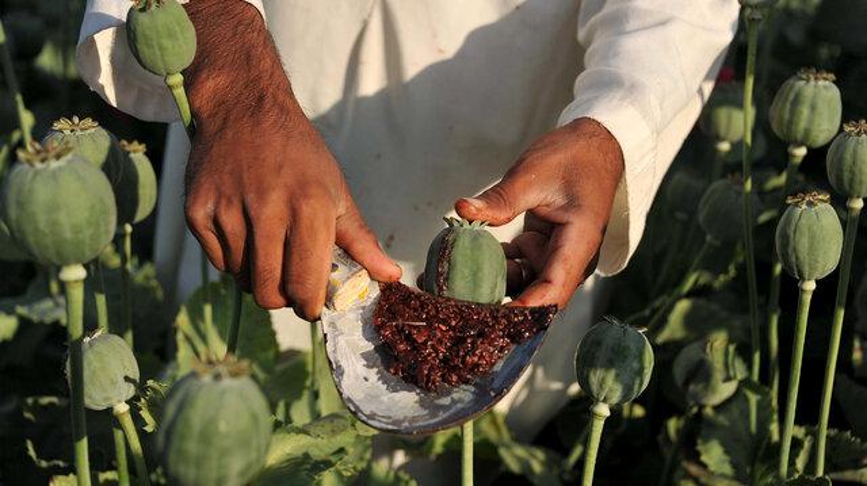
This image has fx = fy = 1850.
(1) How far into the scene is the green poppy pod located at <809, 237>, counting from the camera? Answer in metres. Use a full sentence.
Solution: In this image, the depth of the green poppy pod located at <809, 237> is roughly 1.13 meters.
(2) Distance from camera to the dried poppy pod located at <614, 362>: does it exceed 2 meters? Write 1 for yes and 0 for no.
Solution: 0
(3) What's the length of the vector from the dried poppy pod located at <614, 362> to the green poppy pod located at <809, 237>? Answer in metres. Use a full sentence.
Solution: The distance of the dried poppy pod located at <614, 362> from the green poppy pod located at <809, 237> is about 0.18 meters.
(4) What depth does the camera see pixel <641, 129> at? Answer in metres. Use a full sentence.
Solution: The distance between the lens and pixel <641, 129> is 1.25 meters.
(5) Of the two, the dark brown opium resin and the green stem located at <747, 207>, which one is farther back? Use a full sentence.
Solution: Of the dark brown opium resin and the green stem located at <747, 207>, the one farther from the camera is the green stem.
